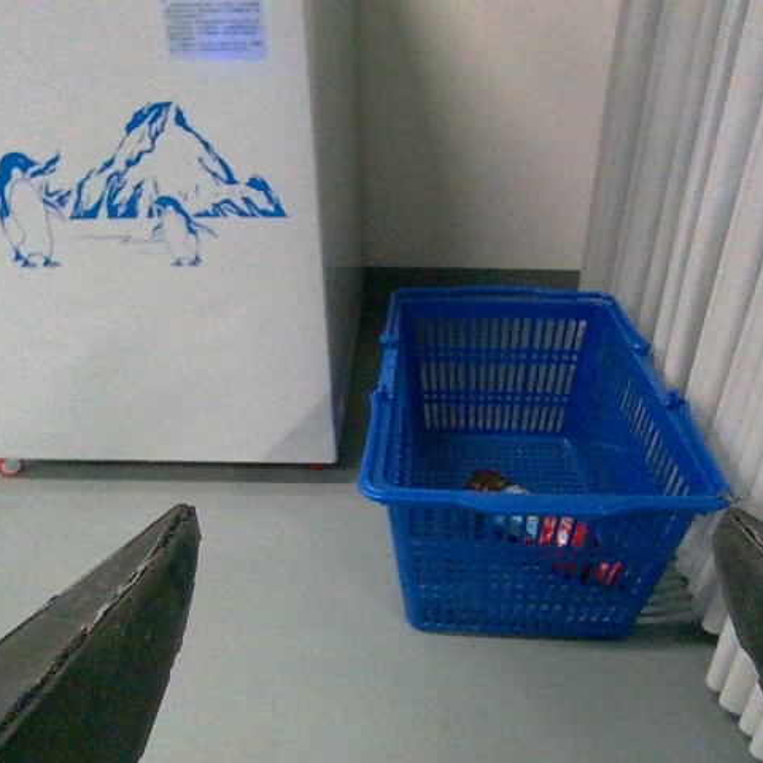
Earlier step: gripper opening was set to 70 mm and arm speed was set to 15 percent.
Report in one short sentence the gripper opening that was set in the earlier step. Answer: The gripper opening was set to 70 mm.
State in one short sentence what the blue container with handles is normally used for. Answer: It is normally used for carrying items, such as shopping.
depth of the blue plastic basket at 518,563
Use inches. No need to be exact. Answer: 26 inches.
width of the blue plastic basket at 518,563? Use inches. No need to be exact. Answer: 13 inches.
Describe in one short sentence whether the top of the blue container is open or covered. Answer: The top of the blue container is open.
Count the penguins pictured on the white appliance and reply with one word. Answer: Two
